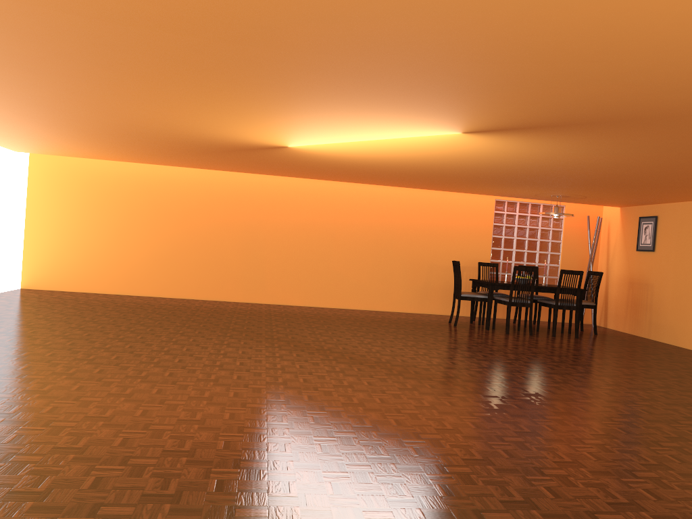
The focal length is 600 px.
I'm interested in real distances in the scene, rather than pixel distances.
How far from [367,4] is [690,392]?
3.88 m

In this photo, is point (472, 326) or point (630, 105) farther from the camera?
point (472, 326)

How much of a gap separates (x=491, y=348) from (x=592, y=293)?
8.56ft

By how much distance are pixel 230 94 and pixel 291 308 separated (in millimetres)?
4683

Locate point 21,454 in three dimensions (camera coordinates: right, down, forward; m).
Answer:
(-1.23, 0.74, 2.28)

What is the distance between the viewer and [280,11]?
2175 mm

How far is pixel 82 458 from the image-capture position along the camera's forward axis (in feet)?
7.50

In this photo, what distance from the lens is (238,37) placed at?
249cm

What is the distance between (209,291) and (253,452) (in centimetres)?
583

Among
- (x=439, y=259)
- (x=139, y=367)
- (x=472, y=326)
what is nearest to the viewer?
(x=139, y=367)

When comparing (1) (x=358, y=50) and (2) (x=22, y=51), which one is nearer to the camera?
(1) (x=358, y=50)

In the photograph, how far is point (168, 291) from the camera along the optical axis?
8042mm

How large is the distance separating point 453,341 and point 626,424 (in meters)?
2.73

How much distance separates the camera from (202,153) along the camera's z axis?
20.1 feet

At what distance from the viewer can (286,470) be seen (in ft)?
7.63

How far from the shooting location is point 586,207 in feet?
28.9

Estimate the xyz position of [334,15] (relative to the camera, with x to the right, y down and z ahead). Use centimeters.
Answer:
(-4, -88, 217)

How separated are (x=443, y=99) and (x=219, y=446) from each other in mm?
2090

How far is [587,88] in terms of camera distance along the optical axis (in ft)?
9.31

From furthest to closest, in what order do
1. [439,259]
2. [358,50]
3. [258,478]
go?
[439,259] > [358,50] > [258,478]

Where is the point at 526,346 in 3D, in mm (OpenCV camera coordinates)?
(1840, 887, 6121)

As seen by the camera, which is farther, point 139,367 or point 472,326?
point 472,326

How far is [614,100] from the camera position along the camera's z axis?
2998 millimetres
